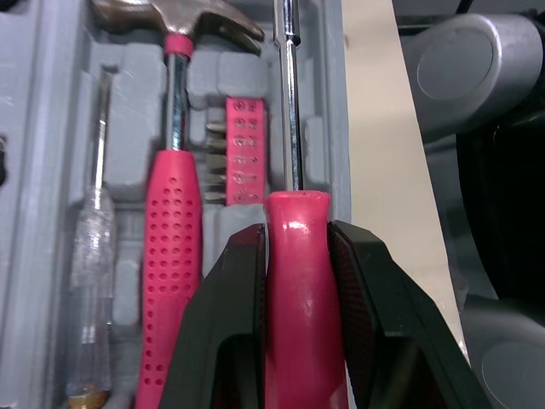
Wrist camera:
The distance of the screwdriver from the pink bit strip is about 7.0 cm.
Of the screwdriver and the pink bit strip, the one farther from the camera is the pink bit strip.
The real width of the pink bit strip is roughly 1.7 cm.
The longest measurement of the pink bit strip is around 4.6 cm.
